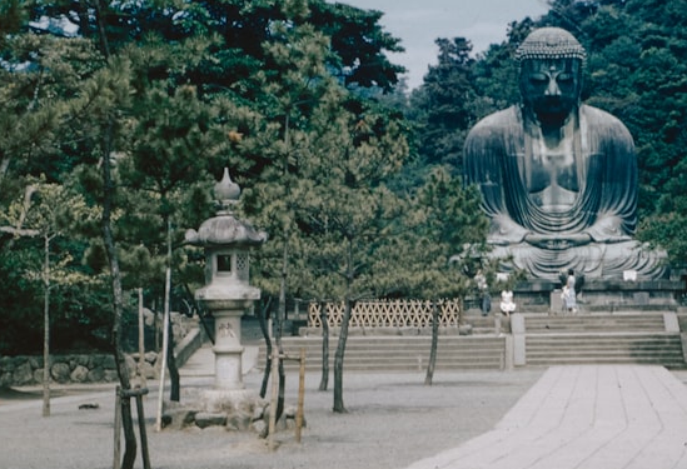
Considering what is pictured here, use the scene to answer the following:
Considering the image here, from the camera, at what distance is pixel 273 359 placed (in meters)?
14.7

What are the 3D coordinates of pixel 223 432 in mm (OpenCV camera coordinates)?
(-1368, 2255, 15659)

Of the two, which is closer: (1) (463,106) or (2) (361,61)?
(2) (361,61)

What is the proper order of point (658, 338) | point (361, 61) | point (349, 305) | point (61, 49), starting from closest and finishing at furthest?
point (349, 305), point (61, 49), point (658, 338), point (361, 61)

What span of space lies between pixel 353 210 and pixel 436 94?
145ft

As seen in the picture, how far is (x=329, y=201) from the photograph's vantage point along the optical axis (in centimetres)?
1823

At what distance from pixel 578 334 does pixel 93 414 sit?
14692 mm

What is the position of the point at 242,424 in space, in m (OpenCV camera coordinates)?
(-1.16, 2.18, 15.74)

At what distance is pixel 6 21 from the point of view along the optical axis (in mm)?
7152

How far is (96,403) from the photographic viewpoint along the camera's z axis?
844 inches

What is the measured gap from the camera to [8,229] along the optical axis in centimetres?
2080

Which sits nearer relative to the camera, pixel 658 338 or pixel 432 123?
pixel 658 338

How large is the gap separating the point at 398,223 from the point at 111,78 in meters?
11.0

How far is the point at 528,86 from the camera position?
3768 cm

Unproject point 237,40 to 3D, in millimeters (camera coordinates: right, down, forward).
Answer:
(-2857, -5218, 36747)

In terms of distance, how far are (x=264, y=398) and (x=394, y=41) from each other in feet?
73.5

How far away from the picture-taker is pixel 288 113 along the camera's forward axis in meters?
18.6

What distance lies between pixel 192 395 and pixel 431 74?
43.9 metres

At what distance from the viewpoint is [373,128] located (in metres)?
34.8

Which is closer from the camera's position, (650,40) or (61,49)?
(61,49)

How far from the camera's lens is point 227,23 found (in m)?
36.5

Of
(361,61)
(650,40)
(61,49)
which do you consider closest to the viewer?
(61,49)

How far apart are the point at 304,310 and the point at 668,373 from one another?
12.6 m
